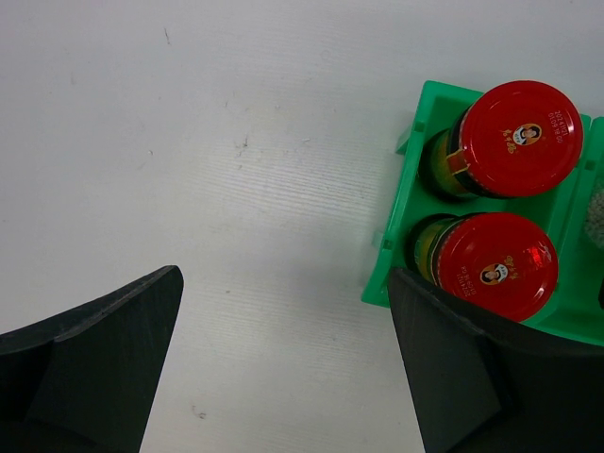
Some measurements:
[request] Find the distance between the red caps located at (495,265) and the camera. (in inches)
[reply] About 8.2 inches.
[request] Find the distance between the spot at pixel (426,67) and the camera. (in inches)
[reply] About 13.4 inches.
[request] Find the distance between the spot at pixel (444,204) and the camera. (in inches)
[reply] About 13.2 inches.
